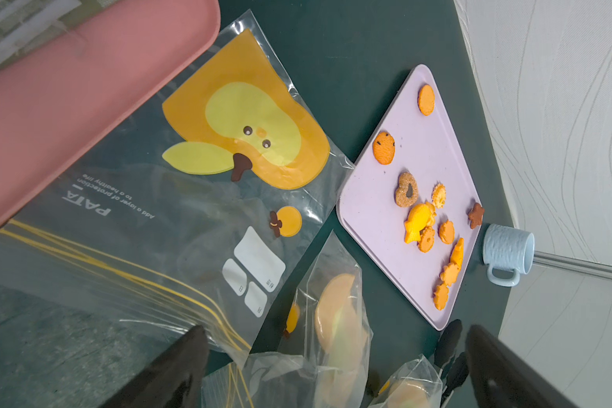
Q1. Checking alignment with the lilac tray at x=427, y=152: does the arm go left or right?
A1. Right.

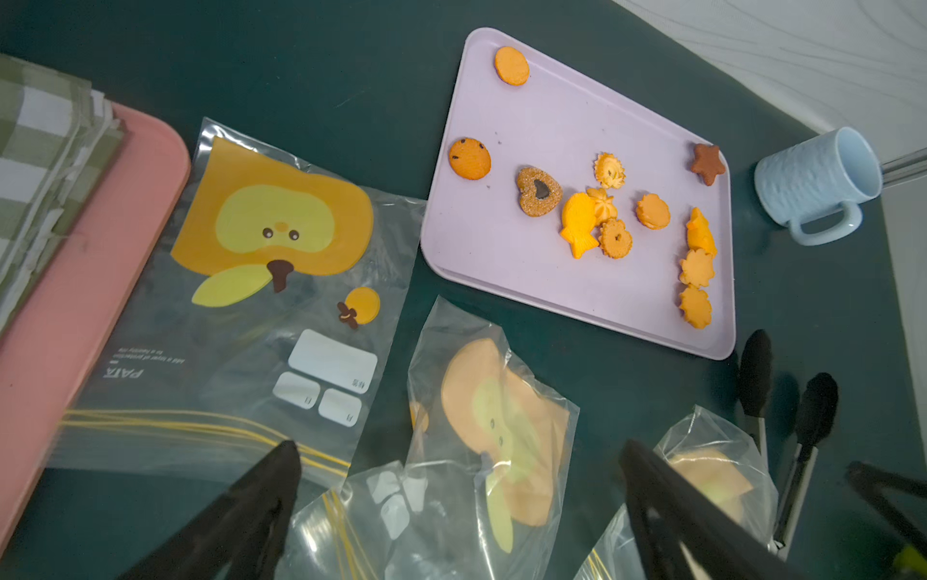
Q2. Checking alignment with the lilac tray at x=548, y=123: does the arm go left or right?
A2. Right.

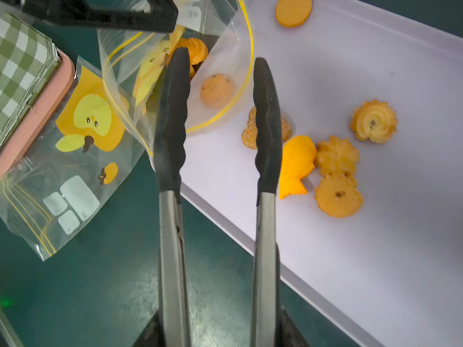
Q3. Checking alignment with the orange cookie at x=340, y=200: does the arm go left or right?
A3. Right.

